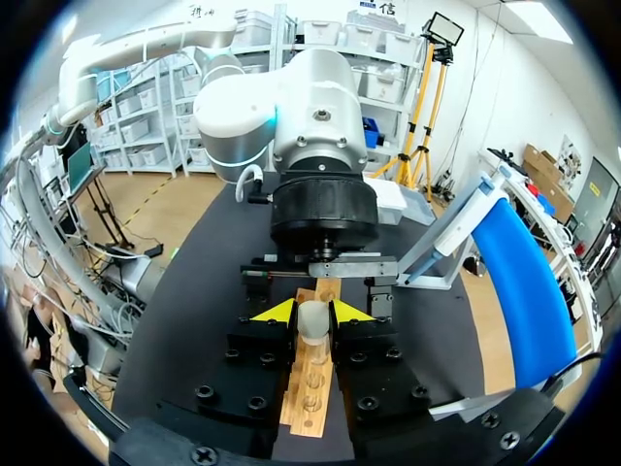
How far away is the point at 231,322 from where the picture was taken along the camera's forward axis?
1.011 feet

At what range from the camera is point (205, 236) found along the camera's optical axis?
451 mm

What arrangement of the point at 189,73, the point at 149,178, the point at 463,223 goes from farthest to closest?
1. the point at 149,178
2. the point at 189,73
3. the point at 463,223

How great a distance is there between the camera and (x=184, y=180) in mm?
2073

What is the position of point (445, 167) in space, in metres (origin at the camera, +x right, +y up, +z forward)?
(1.644, 0.745, 2.111)

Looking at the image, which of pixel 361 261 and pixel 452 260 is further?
pixel 452 260

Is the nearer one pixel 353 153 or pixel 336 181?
pixel 336 181

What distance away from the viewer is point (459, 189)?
228.2 cm

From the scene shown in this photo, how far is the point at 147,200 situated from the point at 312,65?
2473mm

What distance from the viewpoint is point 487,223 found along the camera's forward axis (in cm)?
18.9

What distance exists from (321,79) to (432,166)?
8.226 ft

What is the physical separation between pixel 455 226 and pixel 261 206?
0.47m

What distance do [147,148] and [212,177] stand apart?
4.589 ft

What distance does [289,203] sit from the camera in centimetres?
10.7

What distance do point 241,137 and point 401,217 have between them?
0.49 metres

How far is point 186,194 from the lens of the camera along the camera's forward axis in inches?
73.01

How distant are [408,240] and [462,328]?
0.27 m

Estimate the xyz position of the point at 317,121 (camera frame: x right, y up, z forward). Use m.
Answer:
(0.003, 0.091, 0.161)

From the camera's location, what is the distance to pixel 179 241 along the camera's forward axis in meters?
1.39

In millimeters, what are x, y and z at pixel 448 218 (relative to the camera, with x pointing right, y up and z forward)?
(204, 12, 264)

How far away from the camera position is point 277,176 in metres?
0.68

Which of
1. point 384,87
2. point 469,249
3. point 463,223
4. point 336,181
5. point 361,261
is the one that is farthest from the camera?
point 384,87

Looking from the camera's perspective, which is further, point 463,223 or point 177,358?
point 177,358
